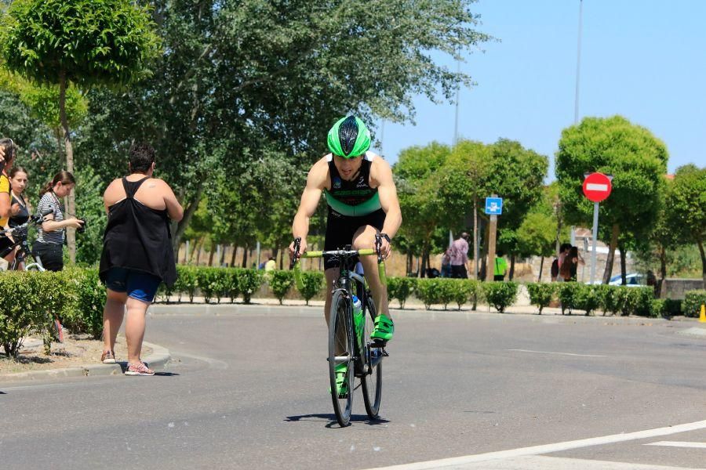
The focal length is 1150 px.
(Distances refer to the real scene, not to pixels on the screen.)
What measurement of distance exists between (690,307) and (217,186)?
12.4 m

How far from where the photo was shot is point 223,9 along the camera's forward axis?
84.0ft

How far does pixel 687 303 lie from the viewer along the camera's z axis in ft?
96.9

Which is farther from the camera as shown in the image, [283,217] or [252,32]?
[283,217]

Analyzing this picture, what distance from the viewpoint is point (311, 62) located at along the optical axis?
26875mm

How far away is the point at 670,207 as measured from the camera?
187ft

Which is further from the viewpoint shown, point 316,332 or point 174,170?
point 174,170

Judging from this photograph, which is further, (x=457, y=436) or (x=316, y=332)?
(x=316, y=332)

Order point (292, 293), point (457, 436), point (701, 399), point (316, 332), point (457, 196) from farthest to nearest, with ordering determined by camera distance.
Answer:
point (457, 196), point (292, 293), point (316, 332), point (701, 399), point (457, 436)

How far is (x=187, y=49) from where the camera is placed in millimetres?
26453

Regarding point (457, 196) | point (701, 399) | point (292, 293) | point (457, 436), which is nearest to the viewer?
point (457, 436)

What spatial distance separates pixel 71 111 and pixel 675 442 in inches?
723

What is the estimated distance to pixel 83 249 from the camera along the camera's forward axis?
25.0 meters

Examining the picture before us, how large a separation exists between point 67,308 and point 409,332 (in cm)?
896

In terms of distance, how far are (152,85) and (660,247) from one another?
146 feet

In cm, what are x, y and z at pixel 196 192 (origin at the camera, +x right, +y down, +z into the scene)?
(-388, -106, 2856)

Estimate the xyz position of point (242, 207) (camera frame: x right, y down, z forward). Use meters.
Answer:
(-3.15, -0.77, 32.91)

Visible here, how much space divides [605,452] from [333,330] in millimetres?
1683

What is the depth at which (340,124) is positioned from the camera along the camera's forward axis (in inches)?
277

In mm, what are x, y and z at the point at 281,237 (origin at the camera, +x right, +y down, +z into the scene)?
(-4560, 174, 73188)

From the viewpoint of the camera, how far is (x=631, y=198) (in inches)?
1660

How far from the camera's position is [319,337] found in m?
16.7

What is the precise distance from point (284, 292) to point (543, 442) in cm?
1993
